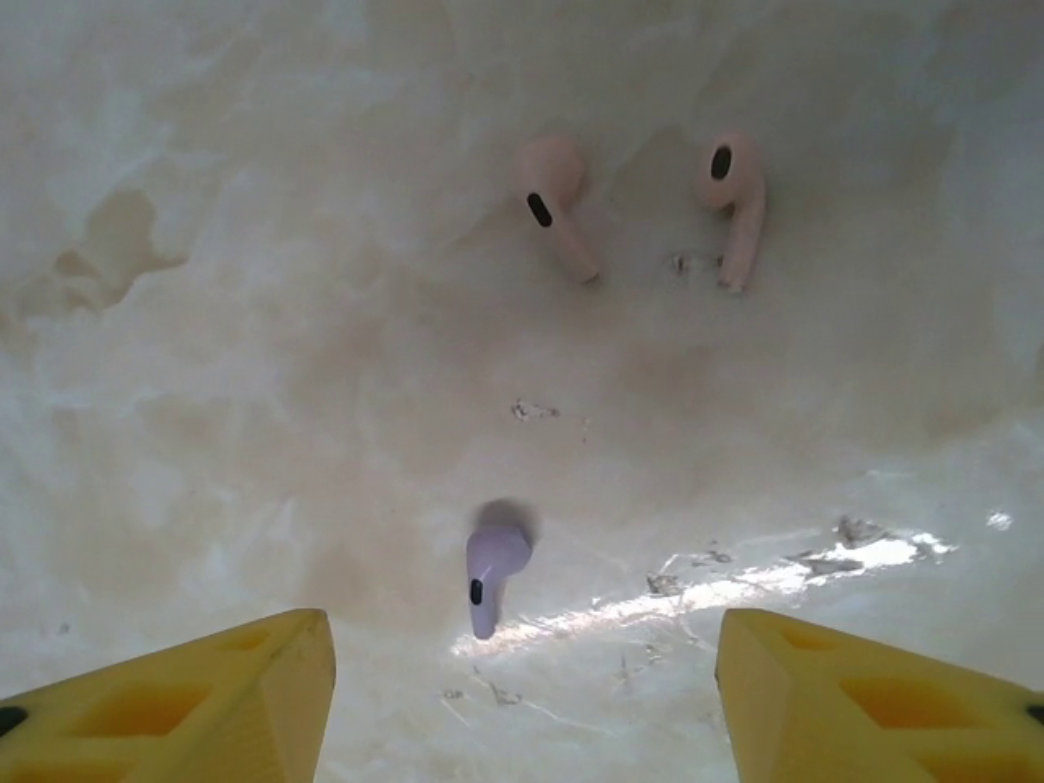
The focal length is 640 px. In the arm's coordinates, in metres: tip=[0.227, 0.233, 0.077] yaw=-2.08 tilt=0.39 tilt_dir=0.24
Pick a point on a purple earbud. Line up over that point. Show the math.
Purple earbud: at (498, 547)
Spot straight below the gripper: (599, 494)
Error right in the picture: about -0.024 m
Error up in the picture: about -0.012 m
Picture right, in the arm's axes = (cos(yaw), sin(yaw)) = (cos(-2.08), sin(-2.08)) = (-0.487, -0.873)
Picture up, in the arm's axes = (-sin(yaw), cos(yaw)) = (0.873, -0.487)
Move = error right * picture right + error up * picture up = -0.024 * (-0.487, -0.873) + (-0.012) * (0.873, -0.487) = (0.001, 0.027) m
Target = tip + move = (0.227, 0.233) + (0.001, 0.027) = (0.228, 0.260) m
Length of the move = sqrt(0.001^2 + 0.027^2) = 0.027 m
Lined up before the move (within 0.02 m)? 0.027 >= 0.02, so no
